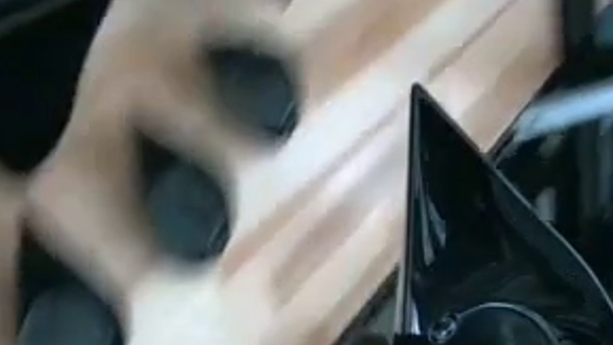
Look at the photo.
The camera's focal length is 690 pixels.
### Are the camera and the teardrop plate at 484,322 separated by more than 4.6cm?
yes

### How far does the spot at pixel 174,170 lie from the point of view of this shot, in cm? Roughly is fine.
about 30cm

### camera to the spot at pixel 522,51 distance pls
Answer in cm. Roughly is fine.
about 61cm

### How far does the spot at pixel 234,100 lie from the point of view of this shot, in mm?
about 336mm

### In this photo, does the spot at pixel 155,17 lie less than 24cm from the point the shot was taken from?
no

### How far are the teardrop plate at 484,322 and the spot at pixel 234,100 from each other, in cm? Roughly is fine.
about 24cm

